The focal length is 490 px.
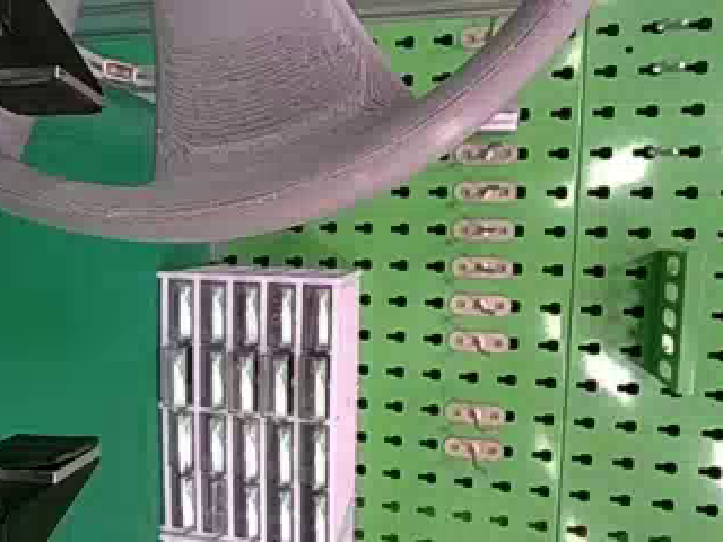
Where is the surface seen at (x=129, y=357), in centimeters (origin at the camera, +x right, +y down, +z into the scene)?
(-24.4, 9.2, 49.7)

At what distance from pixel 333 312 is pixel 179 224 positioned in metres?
0.383

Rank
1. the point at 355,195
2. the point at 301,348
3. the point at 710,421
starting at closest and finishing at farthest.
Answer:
the point at 355,195, the point at 301,348, the point at 710,421

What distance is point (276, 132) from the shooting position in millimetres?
135

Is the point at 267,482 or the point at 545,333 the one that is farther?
the point at 545,333

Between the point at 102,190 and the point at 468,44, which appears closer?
the point at 102,190

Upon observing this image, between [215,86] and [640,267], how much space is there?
0.581 meters

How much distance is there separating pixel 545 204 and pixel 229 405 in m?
0.434

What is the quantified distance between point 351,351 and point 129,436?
0.263 meters

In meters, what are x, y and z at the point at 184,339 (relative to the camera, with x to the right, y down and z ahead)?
(-0.199, 0.077, 0.534)

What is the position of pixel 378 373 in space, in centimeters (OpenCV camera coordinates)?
(2.1, 13.5, 64.1)

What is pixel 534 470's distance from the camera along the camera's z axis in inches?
24.28

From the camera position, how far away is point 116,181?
479mm

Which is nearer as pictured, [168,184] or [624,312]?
[168,184]

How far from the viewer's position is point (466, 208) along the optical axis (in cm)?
61.1

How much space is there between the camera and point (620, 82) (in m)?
0.578

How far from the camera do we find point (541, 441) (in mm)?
613

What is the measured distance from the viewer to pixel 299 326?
0.502m

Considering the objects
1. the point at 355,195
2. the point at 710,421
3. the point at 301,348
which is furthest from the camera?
the point at 710,421

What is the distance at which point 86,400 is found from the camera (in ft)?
1.419

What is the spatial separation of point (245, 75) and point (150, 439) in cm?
51.2

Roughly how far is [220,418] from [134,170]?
0.286 meters

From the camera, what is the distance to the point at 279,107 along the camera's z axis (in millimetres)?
134
